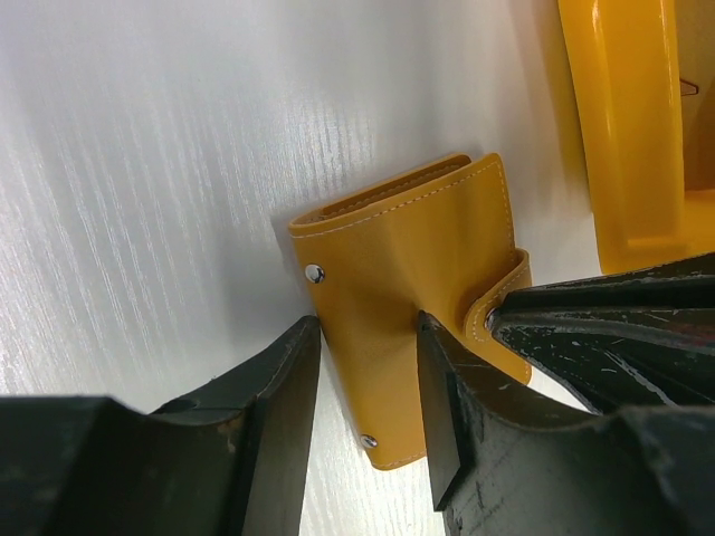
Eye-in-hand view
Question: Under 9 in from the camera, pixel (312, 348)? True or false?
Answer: true

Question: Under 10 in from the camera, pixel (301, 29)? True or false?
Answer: true

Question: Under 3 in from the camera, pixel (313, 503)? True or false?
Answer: false

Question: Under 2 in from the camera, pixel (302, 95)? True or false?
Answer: false

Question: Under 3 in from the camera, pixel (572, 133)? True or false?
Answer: false

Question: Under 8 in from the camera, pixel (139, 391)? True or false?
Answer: true

